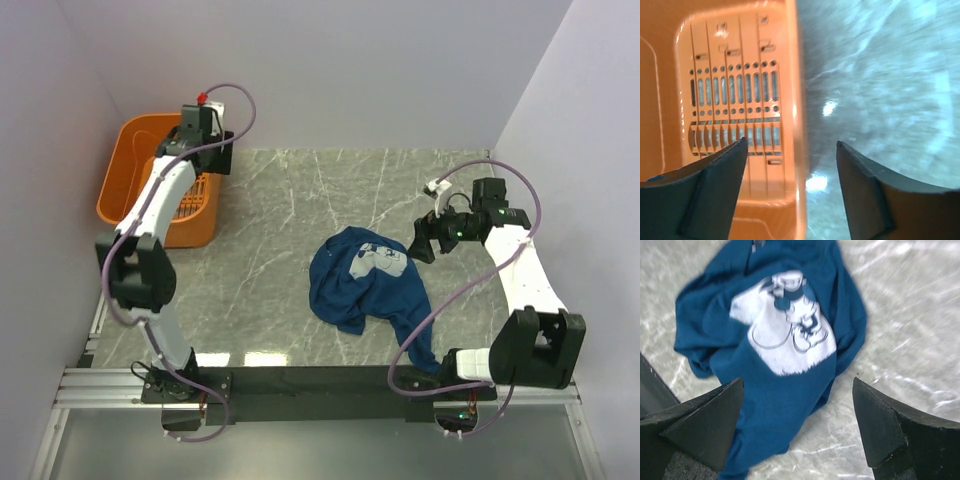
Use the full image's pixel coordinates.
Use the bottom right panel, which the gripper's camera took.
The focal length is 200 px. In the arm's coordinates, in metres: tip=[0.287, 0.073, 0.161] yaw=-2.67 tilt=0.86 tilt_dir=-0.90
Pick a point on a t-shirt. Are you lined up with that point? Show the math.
T-shirt: pixel (785, 330)
Where the gripper would land, going straight down: (816, 372)
Offset right in the picture ≈ -0.035 m
Offset up in the picture ≈ 0.049 m
Picture right, in the arm's axes = (cos(yaw), sin(yaw)) = (cos(-2.67), sin(-2.67)) = (-0.891, -0.454)
Picture up, in the arm's axes = (-sin(yaw), cos(yaw)) = (0.454, -0.891)
Move = offset right × picture right + offset up × picture up = -0.035 × (-0.891, -0.454) + 0.049 × (0.454, -0.891) = (0.053, -0.028) m
Goal = tip + move = (0.287, 0.073) + (0.053, -0.028) = (0.340, 0.045) m
Length of the move = √(0.053² + (-0.028)²) = 0.060 m
Lined up (within 0.02 m)? 0.060 ≥ 0.02, so no
